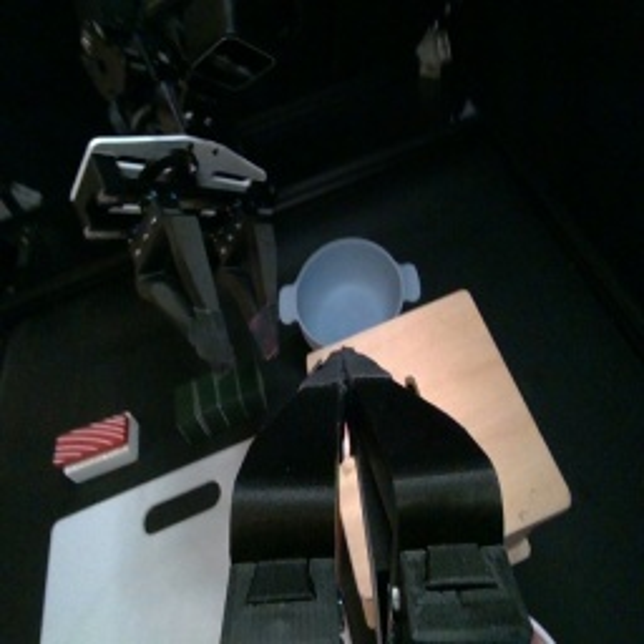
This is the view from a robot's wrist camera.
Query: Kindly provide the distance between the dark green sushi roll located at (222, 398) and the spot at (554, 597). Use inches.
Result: About 13.1in
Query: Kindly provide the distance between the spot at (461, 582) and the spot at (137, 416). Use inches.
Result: About 18.6in
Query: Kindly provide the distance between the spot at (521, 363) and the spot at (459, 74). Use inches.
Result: About 16.3in
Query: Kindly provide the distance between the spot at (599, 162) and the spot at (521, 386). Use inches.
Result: About 8.2in
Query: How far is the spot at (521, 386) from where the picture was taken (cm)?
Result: About 41.1cm
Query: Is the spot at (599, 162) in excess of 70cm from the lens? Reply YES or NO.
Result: NO
